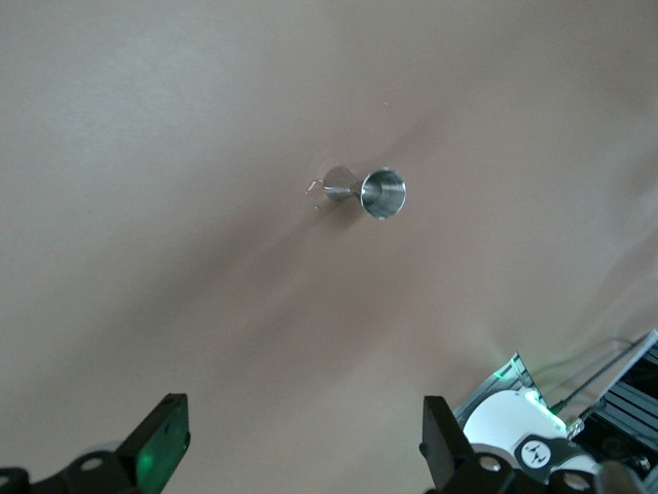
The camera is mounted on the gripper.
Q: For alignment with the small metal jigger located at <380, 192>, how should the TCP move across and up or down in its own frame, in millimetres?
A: 58 millimetres to the right / 100 millimetres up
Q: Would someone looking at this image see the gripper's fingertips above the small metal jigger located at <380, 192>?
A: no
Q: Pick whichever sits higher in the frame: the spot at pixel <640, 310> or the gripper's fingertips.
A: the spot at pixel <640, 310>
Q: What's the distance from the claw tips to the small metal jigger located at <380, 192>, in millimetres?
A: 272 millimetres
